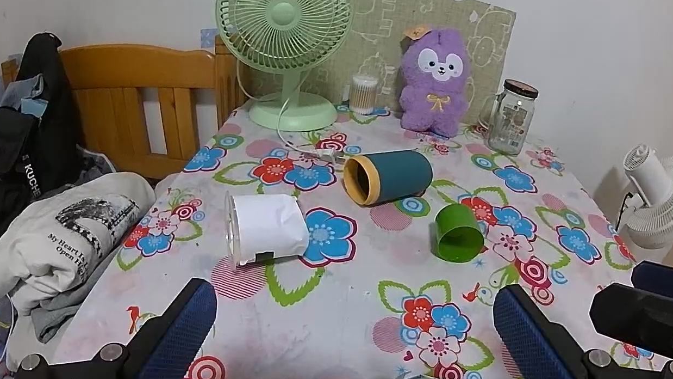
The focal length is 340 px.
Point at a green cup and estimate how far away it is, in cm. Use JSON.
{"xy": [459, 239], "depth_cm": 38.1}
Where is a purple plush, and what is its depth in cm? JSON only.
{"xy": [435, 67], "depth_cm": 60.3}
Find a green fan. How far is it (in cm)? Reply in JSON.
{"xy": [284, 3], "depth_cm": 42.7}
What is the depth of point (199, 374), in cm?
21.4
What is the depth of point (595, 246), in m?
0.405
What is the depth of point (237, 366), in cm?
22.8
